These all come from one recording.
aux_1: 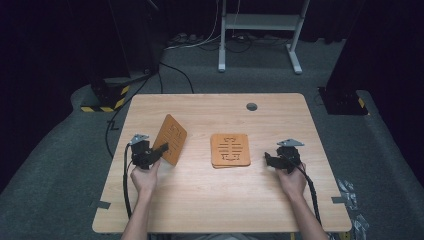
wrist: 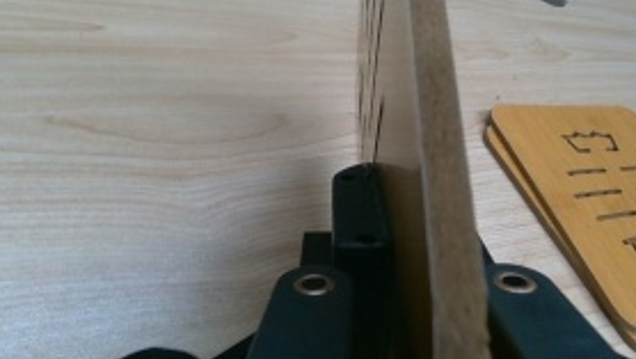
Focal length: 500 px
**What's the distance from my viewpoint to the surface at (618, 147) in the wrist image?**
30.3 centimetres

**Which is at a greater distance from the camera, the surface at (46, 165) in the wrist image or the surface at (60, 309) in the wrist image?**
the surface at (46, 165) in the wrist image

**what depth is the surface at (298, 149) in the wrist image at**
22.6 centimetres

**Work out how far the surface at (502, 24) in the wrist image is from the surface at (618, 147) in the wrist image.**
12.9 centimetres

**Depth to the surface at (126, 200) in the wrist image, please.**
18.3 centimetres

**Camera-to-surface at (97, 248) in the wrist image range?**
17.0 centimetres

